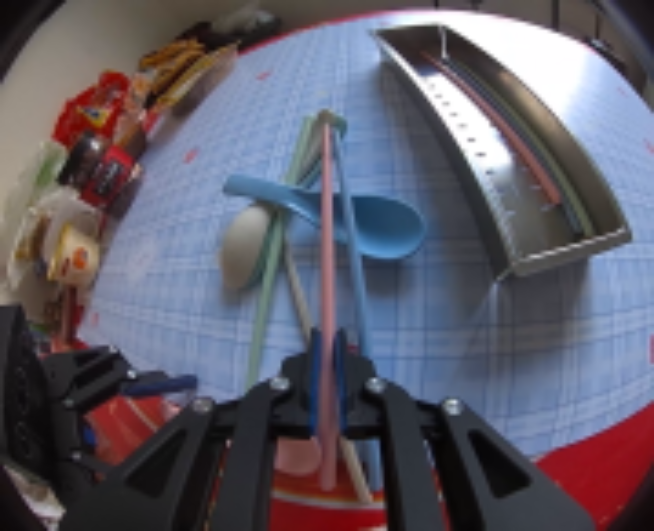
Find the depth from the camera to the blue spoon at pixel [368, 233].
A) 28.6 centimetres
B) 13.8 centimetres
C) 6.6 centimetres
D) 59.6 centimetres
B
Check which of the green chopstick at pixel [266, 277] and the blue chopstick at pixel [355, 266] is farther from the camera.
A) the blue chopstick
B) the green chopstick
B
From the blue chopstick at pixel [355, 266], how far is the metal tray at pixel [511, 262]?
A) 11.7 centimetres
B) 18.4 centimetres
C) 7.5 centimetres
C
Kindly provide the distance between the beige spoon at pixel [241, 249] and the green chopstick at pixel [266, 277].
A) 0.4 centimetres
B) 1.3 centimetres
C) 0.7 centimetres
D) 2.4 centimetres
D
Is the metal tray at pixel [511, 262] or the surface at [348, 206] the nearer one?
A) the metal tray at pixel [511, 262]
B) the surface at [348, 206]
A
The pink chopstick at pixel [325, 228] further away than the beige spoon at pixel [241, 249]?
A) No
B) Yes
A
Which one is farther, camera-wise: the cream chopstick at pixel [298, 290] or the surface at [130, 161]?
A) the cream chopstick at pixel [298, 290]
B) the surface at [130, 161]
B
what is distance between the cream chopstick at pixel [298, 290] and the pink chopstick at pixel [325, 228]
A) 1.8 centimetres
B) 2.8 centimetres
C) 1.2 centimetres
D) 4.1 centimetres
D
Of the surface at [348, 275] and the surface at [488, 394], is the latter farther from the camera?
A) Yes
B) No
B
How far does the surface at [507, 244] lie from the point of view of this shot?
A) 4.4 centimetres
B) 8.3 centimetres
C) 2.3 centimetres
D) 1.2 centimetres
B
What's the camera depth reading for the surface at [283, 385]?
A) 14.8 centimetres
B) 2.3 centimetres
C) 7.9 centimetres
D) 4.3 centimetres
C
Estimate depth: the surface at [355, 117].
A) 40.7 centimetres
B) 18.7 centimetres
B
